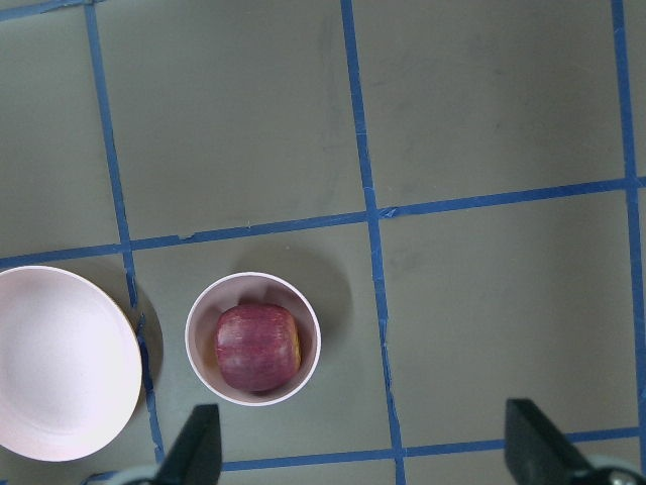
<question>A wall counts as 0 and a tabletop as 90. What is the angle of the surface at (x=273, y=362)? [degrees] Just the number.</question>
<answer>73</answer>
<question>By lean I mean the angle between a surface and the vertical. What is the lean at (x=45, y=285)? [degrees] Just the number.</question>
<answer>61</answer>
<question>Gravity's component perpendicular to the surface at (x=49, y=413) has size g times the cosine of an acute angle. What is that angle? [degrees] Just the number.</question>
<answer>9</answer>
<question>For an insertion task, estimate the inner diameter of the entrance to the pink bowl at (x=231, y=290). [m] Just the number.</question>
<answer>0.106</answer>
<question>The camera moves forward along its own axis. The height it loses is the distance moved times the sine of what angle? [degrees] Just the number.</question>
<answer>82</answer>
